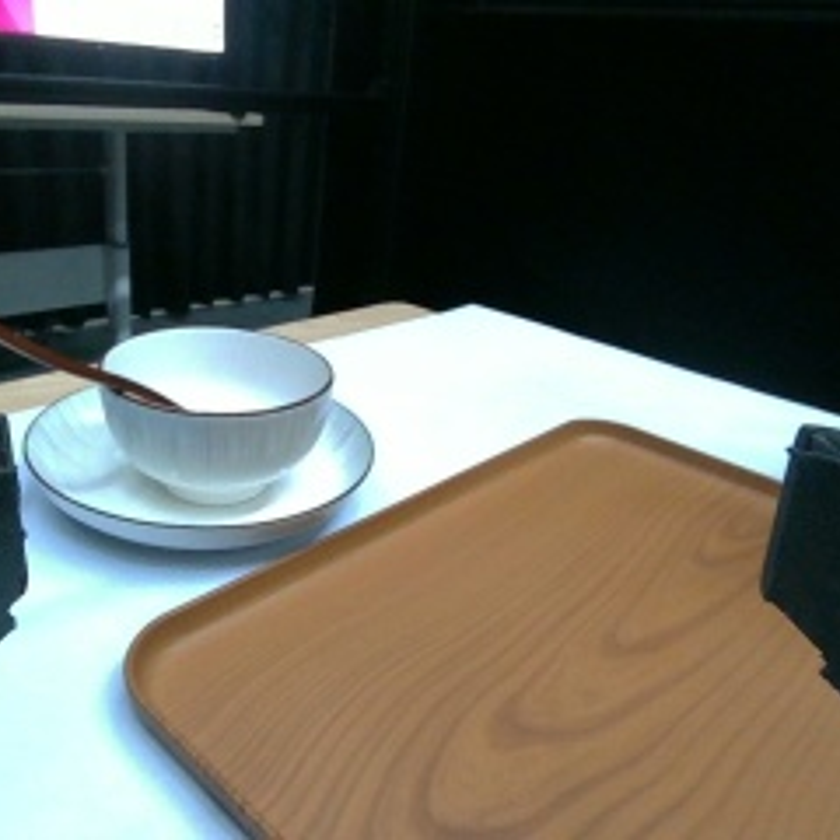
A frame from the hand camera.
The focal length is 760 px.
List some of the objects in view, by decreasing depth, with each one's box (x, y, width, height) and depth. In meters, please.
1. white bowl: [102, 329, 230, 175], 0.420 m
2. white plate: [24, 388, 350, 162], 0.404 m

